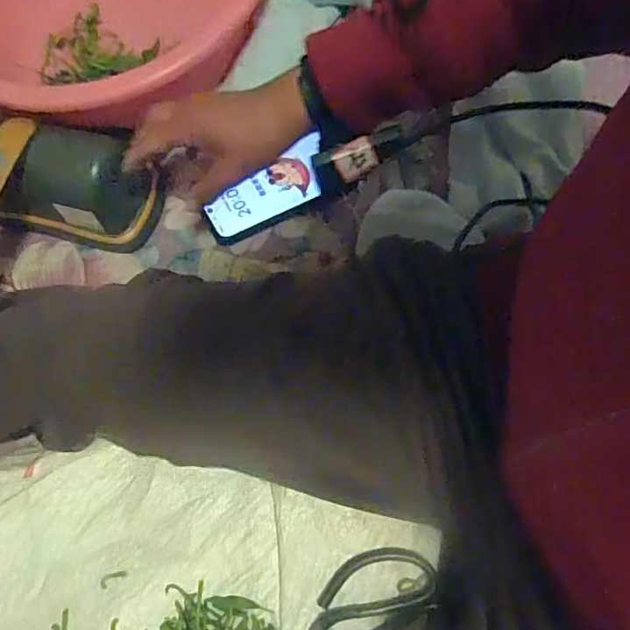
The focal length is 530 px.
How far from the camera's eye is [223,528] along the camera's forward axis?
425 millimetres

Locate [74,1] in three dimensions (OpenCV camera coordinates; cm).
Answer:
(-28.1, -35.5, 66.5)

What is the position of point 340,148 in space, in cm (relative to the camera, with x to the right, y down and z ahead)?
(1.8, -11.9, 41.5)

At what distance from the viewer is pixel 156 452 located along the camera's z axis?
33.6 centimetres

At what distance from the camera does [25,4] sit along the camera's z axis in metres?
0.647

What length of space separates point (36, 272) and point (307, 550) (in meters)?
0.371

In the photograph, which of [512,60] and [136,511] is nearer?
[512,60]

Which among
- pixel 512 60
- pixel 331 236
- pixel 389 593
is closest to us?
pixel 512 60

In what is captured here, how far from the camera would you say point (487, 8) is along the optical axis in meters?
0.334

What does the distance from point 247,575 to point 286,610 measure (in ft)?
0.136

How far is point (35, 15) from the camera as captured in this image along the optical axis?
0.653 m

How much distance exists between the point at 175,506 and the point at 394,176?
1.203 feet

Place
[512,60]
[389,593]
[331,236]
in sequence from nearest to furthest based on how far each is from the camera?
[512,60], [389,593], [331,236]

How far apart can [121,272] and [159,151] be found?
0.502ft

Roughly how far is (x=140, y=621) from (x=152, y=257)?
330 mm

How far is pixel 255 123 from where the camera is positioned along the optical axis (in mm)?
406

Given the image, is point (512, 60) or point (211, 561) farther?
point (211, 561)

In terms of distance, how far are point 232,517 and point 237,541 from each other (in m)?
0.020

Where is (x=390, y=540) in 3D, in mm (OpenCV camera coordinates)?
(59, 181, 405)

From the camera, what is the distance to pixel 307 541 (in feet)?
1.329

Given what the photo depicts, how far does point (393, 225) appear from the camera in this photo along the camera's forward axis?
0.498m

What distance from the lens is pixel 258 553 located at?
1.360 ft
